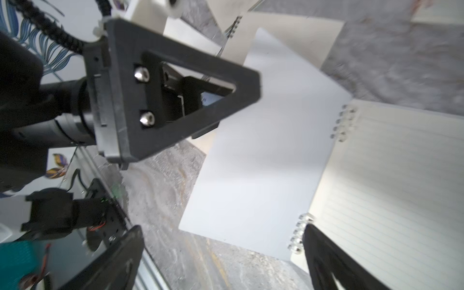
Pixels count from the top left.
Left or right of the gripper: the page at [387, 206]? right
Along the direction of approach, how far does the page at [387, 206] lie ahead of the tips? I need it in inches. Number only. 2.8
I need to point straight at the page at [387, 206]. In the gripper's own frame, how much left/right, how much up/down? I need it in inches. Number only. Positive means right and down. 7.0, 2.0
